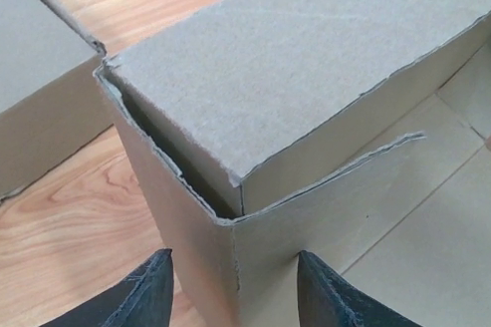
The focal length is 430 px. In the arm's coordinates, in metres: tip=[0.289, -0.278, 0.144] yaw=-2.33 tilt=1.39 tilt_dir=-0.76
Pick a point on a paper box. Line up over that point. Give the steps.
Paper box: at (260, 96)
Where the gripper would land: (233, 260)
Gap right in the picture ≈ 0.004 m
Gap up in the picture ≈ 0.026 m
Picture right, in the arm's axes = (cos(yaw), sin(yaw)) = (cos(-2.33), sin(-2.33)) = (-0.688, -0.725)
Picture up, in the arm's axes = (-sin(yaw), cos(yaw)) = (0.725, -0.688)
Move = gap right × picture right + gap up × picture up = 0.004 × (-0.688, -0.725) + 0.026 × (0.725, -0.688) = (0.016, -0.021) m
Target = tip + move = (0.289, -0.278) + (0.016, -0.021) = (0.305, -0.299) m
Distance to move = √(0.016² + (-0.021)²) = 0.026 m
Lined up already (within 0.02 m)? 0.026 ≥ 0.02, so no
